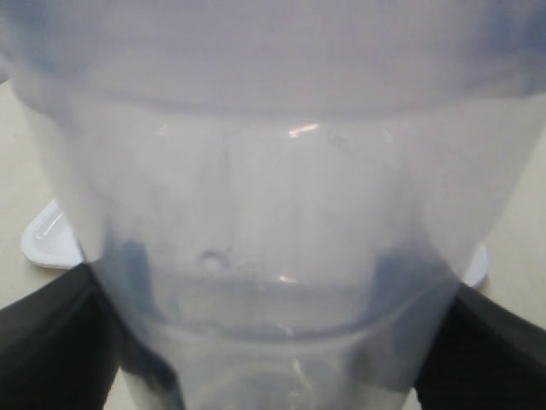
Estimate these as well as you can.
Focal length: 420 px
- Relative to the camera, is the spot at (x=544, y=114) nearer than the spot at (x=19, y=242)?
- no
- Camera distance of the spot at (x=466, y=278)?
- about 21.0cm
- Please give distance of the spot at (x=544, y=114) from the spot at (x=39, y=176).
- about 38.2cm
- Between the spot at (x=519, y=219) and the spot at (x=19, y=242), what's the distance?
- about 29.9cm
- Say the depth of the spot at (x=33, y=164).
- about 33.8cm
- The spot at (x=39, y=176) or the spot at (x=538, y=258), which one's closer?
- the spot at (x=538, y=258)
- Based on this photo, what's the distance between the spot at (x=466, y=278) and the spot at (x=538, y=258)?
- about 4.4cm
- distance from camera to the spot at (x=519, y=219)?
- about 24.6cm
